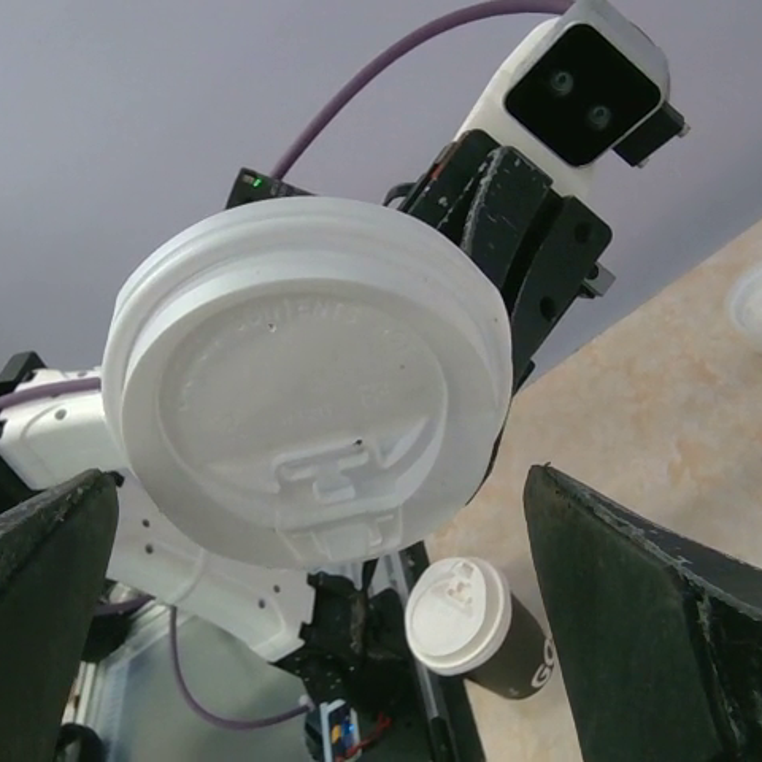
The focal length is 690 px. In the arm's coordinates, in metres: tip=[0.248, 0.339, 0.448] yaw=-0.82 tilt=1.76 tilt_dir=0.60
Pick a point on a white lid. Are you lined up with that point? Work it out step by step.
White lid: pixel (307, 353)
Where the gripper would land if it went straight down: (320, 480)
Error right in the image ≈ 0.018 m
Error up in the image ≈ 0.001 m
Image right, in the arm's axes = (cos(yaw), sin(yaw)) = (cos(-0.82), sin(-0.82)) = (0.682, -0.731)
Image up, in the arm's axes = (-sin(yaw), cos(yaw)) = (0.731, 0.682)
Move = error right × image right + error up × image up = 0.018 × (0.682, -0.731) + 0.001 × (0.731, 0.682) = (0.013, -0.012) m
New position = tip + move = (0.248, 0.339) + (0.013, -0.012) = (0.261, 0.327) m
Distance to move = √(0.013² + (-0.012)²) = 0.018 m
Lined up (within 0.02 m)? 0.018 < 0.02, so yes
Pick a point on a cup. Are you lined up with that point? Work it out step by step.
Cup: pixel (475, 635)
Where the gripper would land if it went straight down: (320, 480)
Error right in the image ≈ -0.119 m, ignoring height (the point only appears right of the landing spot because of the viewpoint)
Error up in the image ≈ 0.179 m, ignoring height (the point only appears below the landing spot because of the viewpoint)
Image right, in the arm's axes = (cos(yaw), sin(yaw)) = (cos(-0.82), sin(-0.82)) = (0.682, -0.731)
Image up, in the arm's axes = (-sin(yaw), cos(yaw)) = (0.731, 0.682)
Move = error right × image right + error up × image up = -0.119 × (0.682, -0.731) + 0.179 × (0.731, 0.682) = (0.050, 0.209) m
New position = tip + move = (0.248, 0.339) + (0.050, 0.209) = (0.298, 0.548) m
Distance to move = √(0.050² + 0.209²) = 0.215 m
Lined up (within 0.02 m)? 0.215 ≥ 0.02, so no
